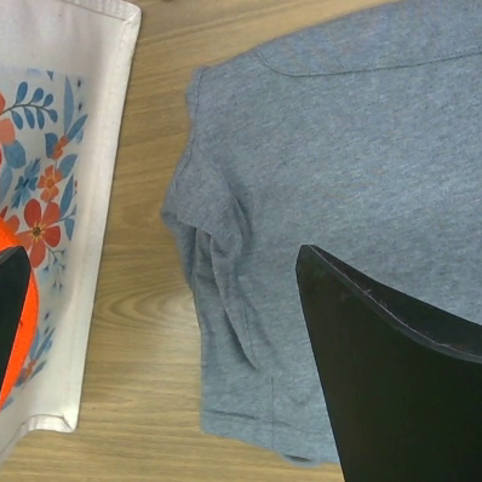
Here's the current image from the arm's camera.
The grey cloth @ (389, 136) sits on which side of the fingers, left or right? Easy: right.
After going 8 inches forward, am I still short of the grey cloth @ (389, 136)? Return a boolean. False
